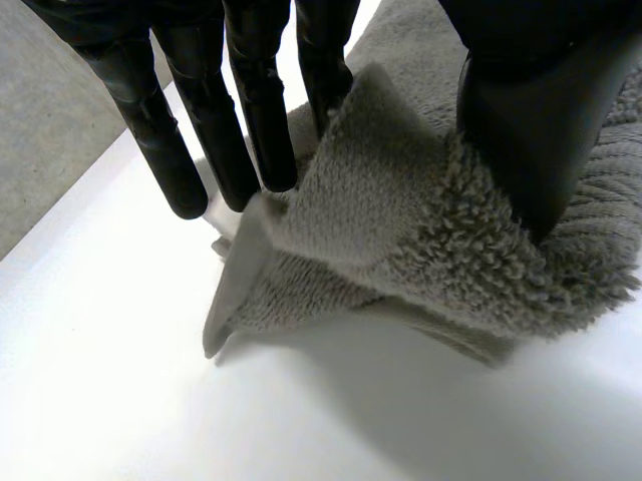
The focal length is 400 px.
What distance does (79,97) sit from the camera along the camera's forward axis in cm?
60.3

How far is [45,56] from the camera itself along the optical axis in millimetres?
565

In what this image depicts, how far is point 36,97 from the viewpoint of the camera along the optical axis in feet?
1.866

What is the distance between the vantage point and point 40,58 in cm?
56.2

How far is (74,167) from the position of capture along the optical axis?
24.39 inches

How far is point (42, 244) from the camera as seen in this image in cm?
52.2

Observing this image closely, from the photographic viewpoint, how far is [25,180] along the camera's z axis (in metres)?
0.583

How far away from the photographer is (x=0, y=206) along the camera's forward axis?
0.572 meters

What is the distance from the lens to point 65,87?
1.930 feet
